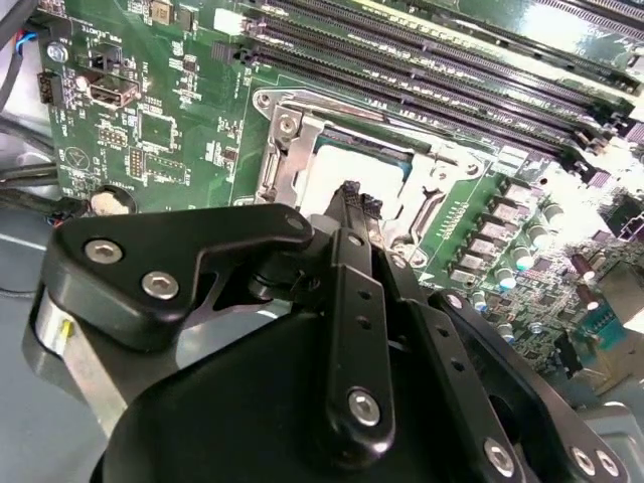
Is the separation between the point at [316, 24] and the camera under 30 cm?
Yep.

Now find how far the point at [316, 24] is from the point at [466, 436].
13.8 cm.

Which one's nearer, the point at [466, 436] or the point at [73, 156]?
The point at [466, 436].

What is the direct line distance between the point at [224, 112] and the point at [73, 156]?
8.5 cm.

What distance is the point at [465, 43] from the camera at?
14.3 cm.

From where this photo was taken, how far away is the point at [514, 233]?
19.1 cm.

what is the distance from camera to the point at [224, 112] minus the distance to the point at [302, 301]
6.4 cm.

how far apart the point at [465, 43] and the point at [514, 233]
9.3 cm.

